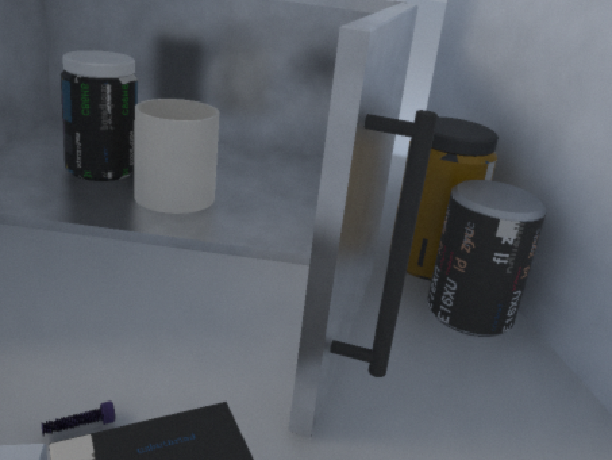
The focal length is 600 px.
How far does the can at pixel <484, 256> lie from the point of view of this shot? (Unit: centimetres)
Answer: 44.9 centimetres
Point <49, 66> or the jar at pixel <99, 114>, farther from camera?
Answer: point <49, 66>
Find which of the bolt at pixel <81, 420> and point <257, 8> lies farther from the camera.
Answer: point <257, 8>
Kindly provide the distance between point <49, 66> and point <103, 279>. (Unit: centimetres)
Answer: 42.2 centimetres
